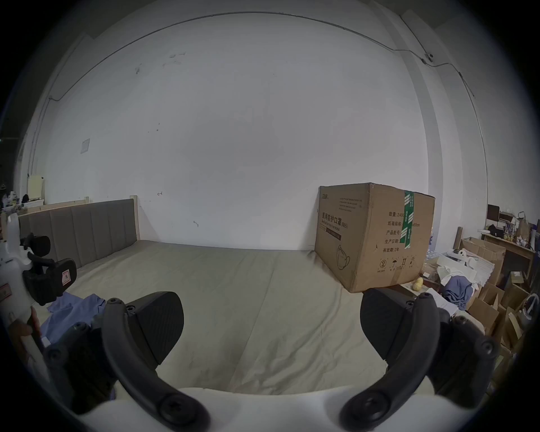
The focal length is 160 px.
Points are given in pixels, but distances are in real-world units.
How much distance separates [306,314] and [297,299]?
9.3 centimetres

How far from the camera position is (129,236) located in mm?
967

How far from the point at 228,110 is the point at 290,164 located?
25.61 inches

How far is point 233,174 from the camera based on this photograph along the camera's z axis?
1.116m

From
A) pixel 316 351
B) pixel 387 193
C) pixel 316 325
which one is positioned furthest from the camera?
pixel 387 193

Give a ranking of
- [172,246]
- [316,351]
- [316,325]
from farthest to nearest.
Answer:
[172,246], [316,325], [316,351]

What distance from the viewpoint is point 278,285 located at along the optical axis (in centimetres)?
69.7

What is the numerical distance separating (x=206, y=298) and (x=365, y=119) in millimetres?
1701

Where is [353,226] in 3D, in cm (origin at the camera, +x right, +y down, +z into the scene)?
(39.0, 4.7, 68.2)

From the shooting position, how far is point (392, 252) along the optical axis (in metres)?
0.601

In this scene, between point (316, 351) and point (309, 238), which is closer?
point (316, 351)

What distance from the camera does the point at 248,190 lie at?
3.739 feet

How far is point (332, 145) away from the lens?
112.2 centimetres

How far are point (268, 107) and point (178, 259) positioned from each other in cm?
124.8

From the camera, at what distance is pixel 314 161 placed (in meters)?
1.137

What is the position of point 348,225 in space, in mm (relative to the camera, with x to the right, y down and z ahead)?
(390, 45, 733)

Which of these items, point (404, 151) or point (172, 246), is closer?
point (172, 246)

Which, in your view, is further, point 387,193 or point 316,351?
point 387,193

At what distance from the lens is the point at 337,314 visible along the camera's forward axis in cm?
48.3

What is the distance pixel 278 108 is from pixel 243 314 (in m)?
1.309

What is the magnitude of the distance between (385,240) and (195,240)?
1.242m

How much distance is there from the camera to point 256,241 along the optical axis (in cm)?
119.5

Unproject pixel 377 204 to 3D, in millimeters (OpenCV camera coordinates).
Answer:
(444, -48, 568)
